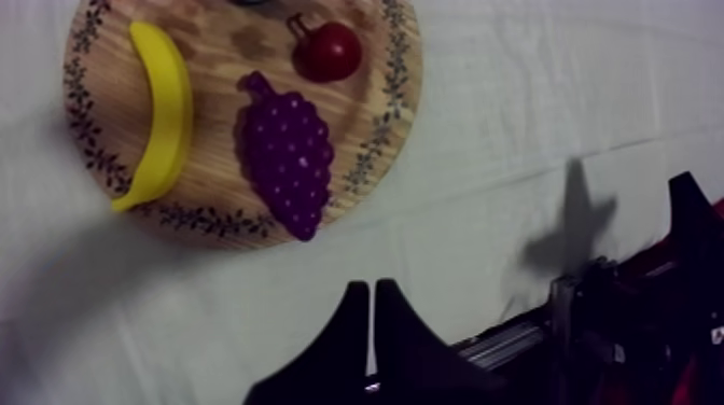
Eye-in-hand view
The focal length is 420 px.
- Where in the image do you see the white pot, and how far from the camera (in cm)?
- I can't spot any white pot.
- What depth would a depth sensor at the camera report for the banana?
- 28.5 cm.
